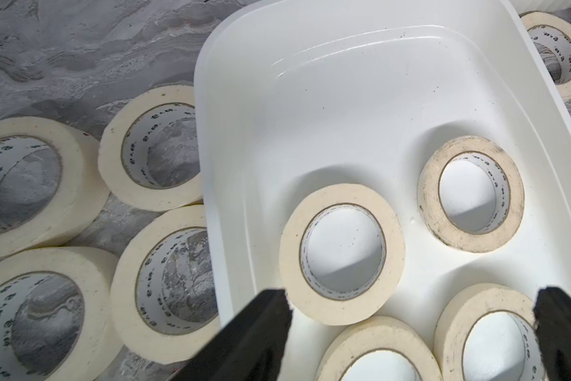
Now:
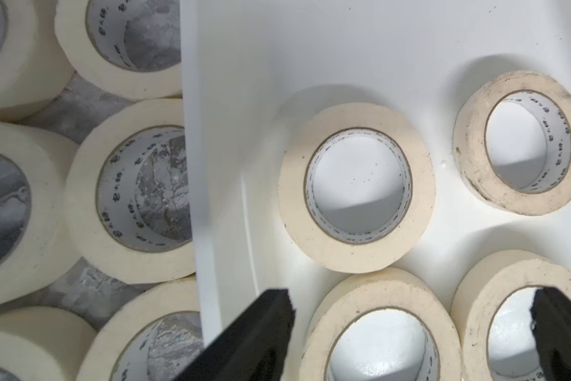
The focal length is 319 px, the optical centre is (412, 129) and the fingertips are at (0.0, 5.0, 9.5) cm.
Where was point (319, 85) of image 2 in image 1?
[305, 173]
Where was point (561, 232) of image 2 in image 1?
[517, 262]
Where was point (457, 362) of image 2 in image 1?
out of view
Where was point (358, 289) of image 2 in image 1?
[351, 338]
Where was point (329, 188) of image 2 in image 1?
[320, 257]
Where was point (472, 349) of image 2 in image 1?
[450, 374]
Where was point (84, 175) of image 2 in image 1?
[125, 279]
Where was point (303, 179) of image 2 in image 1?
[298, 253]
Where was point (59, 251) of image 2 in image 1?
[107, 347]
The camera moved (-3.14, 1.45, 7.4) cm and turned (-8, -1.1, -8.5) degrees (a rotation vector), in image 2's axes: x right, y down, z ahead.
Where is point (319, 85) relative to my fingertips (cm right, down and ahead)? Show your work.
Same point in image 1: (305, 173)
Lens distortion: small, but non-square pixels can throw off triangulation
Estimated depth ~ 27.8 cm
Right of the camera ~ -8.1 cm
Down from the camera ~ -3.5 cm
From the fingertips = (right, down, depth) - fingertips = (-8.1, -3.5, 27.8) - (0.0, 5.0, 9.5) = (-8.1, -8.5, 18.3) cm
Between the fingers? no
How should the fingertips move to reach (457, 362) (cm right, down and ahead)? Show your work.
Same point in image 1: out of view, so can't triangulate
Estimated depth ~ 22.9 cm
Right of the camera ~ 3.3 cm
Down from the camera ~ 15.7 cm
From the fingertips = (right, down, depth) - fingertips = (3.3, 15.7, 22.9) - (0.0, 5.0, 9.5) = (3.3, 10.7, 13.4) cm
Between the fingers? no
